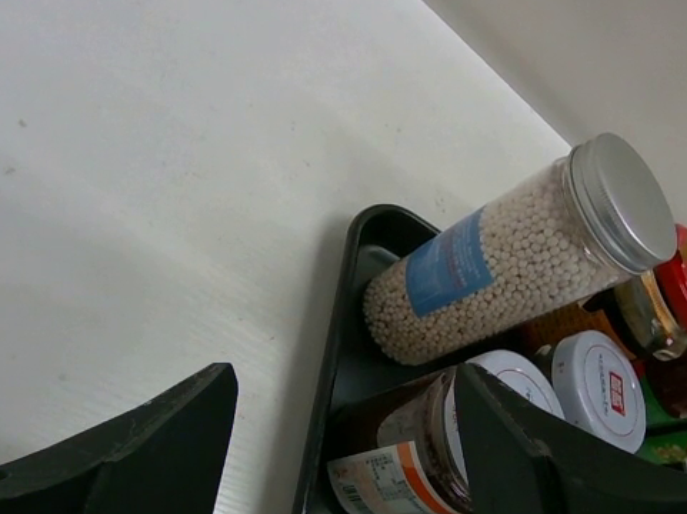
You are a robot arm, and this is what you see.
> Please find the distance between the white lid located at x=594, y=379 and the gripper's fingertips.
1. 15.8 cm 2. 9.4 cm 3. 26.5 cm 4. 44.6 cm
1
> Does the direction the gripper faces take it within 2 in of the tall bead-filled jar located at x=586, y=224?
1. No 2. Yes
1
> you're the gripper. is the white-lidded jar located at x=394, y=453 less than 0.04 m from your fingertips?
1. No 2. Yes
1
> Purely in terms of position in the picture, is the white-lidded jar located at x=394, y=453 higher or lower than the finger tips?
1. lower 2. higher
1
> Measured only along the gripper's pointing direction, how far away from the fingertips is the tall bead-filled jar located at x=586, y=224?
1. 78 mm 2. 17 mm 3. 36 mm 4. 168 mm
1
